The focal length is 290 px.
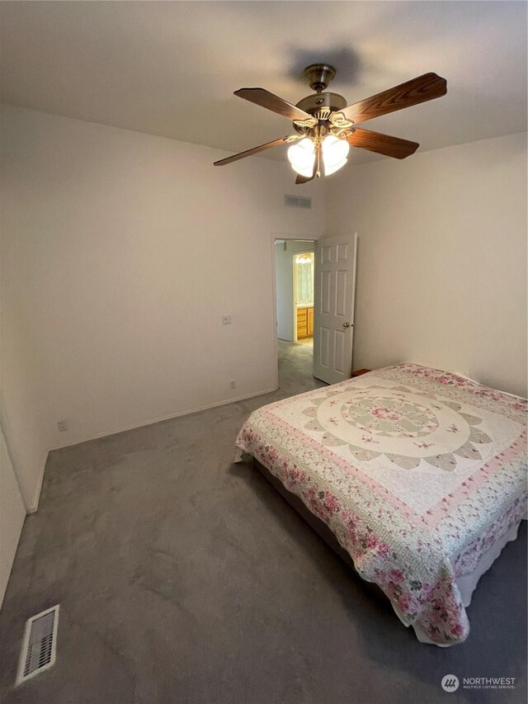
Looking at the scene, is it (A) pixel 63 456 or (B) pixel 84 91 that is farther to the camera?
(A) pixel 63 456

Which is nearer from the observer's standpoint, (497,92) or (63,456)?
(497,92)

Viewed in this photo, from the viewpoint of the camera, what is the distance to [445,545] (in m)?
1.19

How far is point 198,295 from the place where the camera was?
125 inches

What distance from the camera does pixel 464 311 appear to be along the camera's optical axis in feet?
8.79

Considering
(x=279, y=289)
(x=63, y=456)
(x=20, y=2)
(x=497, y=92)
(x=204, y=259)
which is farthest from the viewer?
(x=279, y=289)

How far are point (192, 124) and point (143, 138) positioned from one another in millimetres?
581

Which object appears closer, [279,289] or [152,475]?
[152,475]

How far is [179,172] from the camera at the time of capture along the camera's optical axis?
9.37ft

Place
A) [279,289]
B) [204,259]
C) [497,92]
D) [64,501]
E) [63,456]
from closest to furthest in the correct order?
[497,92]
[64,501]
[63,456]
[204,259]
[279,289]

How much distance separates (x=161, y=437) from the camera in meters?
2.91

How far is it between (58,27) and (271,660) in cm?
302

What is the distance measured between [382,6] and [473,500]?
7.23ft

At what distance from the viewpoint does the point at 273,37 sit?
1.39 m

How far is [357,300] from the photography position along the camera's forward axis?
369cm

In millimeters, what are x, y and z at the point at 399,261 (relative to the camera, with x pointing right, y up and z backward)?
(1473, 985, -3146)

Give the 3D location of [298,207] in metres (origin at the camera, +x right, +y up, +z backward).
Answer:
(0.43, 1.83, -3.68)

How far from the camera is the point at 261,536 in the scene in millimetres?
1814

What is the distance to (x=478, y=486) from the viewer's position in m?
1.43

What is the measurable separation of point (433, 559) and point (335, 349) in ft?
9.58

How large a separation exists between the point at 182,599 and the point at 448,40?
305 centimetres

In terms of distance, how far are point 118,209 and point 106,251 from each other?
15.7 inches

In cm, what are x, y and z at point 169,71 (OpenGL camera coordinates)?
(-54, 162, -167)
